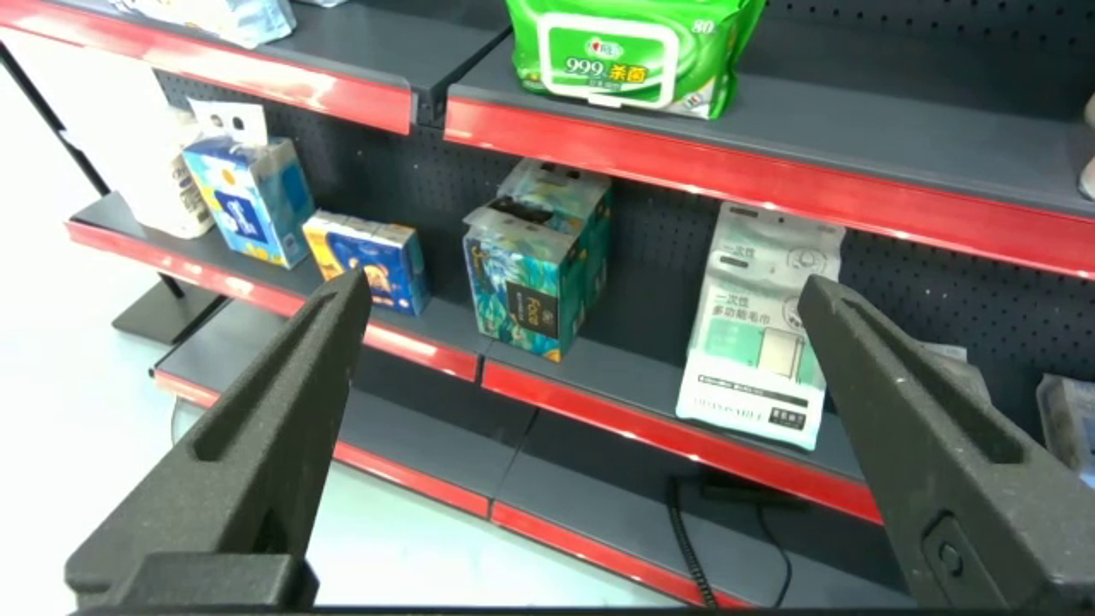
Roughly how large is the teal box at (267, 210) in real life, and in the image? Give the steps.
Physical span ≈ 19.0 cm
Opposite edges: (232, 139), (294, 263)
Span in pixels = sqrt((294 - 232)^2 + (263 - 139)^2) = 139 px
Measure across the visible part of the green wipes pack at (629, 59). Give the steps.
Physical span ≈ 18.1 cm
Opposite edges: (514, 59), (736, 59)
Span in pixels = 736 - 514 = 222 px
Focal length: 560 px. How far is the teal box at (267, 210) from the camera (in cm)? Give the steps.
Depth = focal length * physical span / span in pixels = 560 * 19.0 / 139 = 76.5 cm
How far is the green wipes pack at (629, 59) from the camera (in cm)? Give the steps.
Depth = focal length * physical span / span in pixels = 560 * 18.1 / 222 = 45.7 cm
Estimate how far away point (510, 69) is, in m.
0.53
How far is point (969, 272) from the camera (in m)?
0.70
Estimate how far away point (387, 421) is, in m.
1.06
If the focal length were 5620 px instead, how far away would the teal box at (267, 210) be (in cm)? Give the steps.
Depth = focal length * physical span / span in pixels = 5620 * 19.0 / 139 = 768.2 cm
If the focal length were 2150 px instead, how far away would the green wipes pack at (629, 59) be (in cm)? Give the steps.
Depth = focal length * physical span / span in pixels = 2150 * 18.1 / 222 = 175.3 cm
